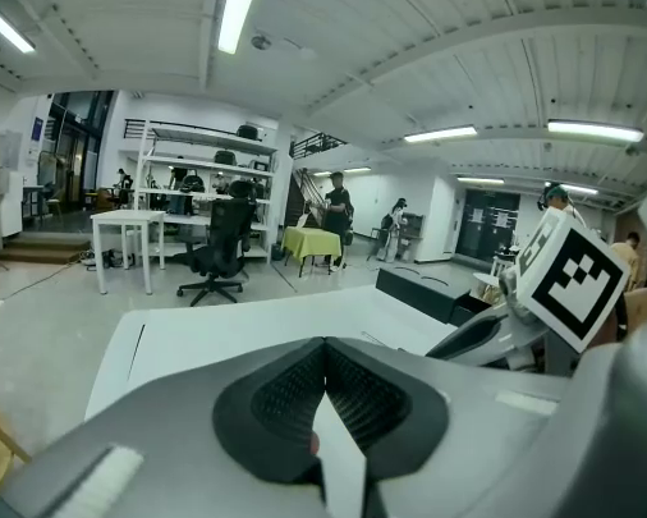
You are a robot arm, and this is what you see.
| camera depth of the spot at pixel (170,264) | 2.28m |
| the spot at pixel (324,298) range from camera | 0.48m |
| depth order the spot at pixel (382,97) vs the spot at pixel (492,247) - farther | The spot at pixel (492,247) |
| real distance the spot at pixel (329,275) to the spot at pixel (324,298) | 2.57m |
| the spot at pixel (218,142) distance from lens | 2.40m |
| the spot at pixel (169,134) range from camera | 1.95m |
